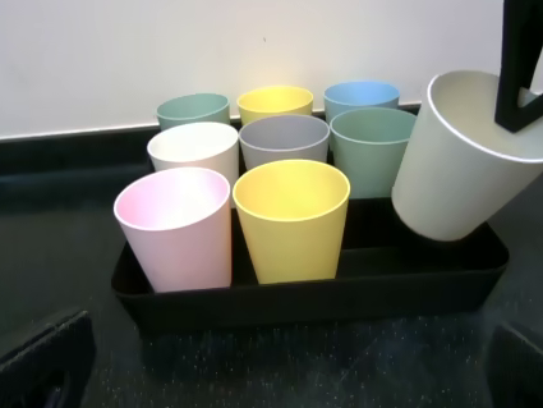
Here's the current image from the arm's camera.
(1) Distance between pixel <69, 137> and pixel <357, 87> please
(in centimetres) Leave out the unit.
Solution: 33.9
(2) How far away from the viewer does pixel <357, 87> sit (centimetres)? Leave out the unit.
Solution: 43.1
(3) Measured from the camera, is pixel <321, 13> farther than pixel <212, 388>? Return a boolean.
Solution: True
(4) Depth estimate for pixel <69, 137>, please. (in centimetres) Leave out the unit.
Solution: 49.4
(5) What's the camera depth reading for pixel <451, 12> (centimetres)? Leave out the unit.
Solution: 43.2
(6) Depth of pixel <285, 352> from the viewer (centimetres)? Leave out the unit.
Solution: 26.6
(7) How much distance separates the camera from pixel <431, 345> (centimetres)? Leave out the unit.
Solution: 26.1
